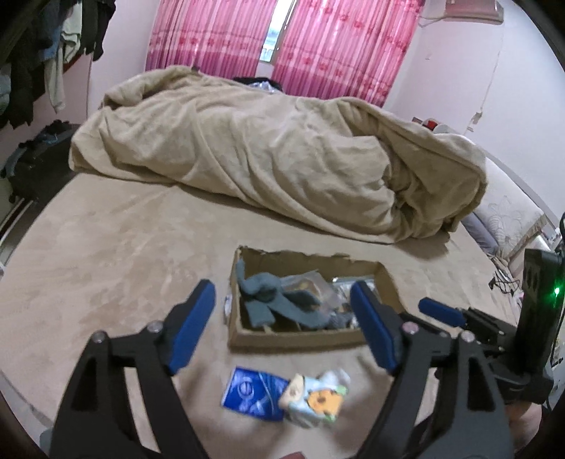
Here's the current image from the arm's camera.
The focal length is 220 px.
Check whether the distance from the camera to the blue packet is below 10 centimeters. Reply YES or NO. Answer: NO
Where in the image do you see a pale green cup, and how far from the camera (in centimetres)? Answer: I can't see the pale green cup here.
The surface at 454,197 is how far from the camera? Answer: Depth: 41.5 centimeters.
